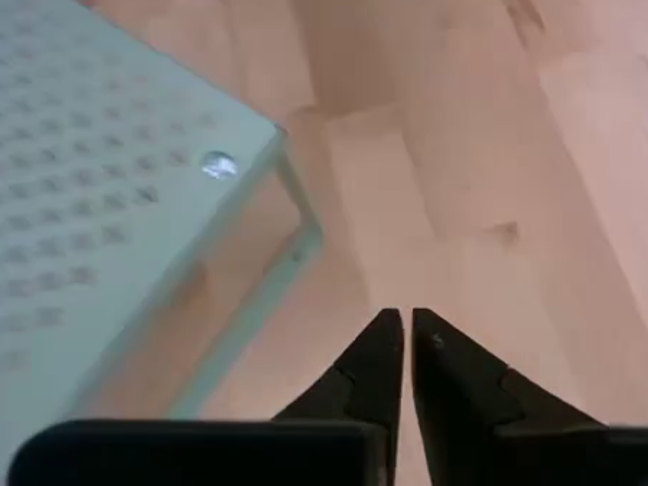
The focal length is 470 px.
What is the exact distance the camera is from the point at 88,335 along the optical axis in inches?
5.79

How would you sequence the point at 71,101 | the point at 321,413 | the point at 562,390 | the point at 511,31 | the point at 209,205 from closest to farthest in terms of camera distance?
the point at 321,413, the point at 209,205, the point at 71,101, the point at 562,390, the point at 511,31

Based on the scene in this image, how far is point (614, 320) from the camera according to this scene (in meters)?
0.242

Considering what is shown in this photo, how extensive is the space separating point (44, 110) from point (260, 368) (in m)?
0.166

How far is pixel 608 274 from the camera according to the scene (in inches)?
9.81

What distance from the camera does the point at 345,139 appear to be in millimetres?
301

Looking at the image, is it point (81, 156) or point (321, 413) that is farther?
point (81, 156)

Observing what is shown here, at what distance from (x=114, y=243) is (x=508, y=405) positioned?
13.3cm

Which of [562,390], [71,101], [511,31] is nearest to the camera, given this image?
[71,101]

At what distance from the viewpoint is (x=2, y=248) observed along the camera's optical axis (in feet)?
0.530

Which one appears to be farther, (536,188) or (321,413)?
(536,188)

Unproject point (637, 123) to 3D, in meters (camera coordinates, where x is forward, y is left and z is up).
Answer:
(0.270, -0.191, 0.073)

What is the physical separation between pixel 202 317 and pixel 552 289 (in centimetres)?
20.3

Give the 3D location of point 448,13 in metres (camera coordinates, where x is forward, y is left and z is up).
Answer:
(0.314, -0.085, 0.157)

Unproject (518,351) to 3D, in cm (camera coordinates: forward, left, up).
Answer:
(24.7, -10.7, -5.9)

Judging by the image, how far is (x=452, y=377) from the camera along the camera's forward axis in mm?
70

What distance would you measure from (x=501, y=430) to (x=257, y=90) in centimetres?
30.4

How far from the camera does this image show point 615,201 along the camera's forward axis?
0.260 meters

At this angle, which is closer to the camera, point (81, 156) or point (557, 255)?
point (81, 156)

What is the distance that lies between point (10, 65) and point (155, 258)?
0.333 feet

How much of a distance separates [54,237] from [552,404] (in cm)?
15.6

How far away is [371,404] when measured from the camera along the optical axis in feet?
0.203

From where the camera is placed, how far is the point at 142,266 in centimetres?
15.0
